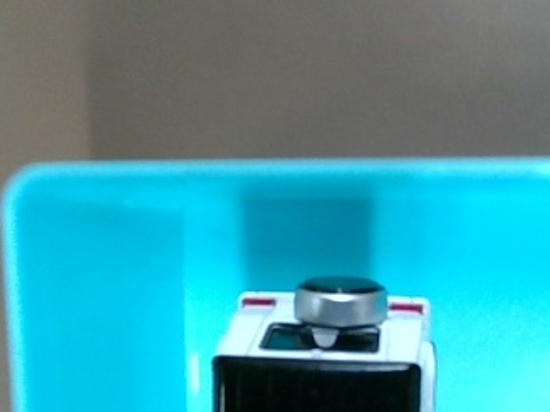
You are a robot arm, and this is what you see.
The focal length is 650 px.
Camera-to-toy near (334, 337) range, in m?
It's about 0.145 meters away.

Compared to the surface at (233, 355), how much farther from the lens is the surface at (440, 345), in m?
0.094 meters more distance.

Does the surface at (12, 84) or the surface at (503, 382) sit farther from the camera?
The surface at (12, 84) is the more distant one.

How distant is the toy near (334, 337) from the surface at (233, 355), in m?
0.023 meters or so.

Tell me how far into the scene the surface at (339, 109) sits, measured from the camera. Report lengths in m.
Depth: 0.242 meters.

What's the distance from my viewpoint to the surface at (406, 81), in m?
It's about 0.235 meters away.

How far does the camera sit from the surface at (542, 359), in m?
Somewhere near 0.225 meters.

